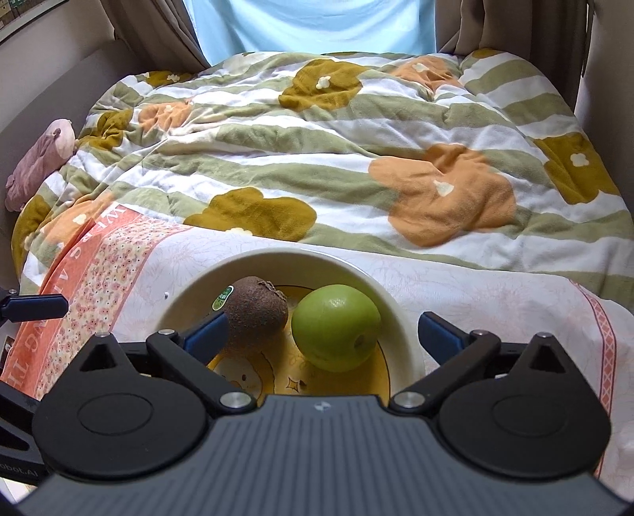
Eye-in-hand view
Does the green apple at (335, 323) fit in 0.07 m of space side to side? Yes
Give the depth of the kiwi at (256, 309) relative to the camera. Around 0.179 m
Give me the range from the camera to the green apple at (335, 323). Around 0.160 m
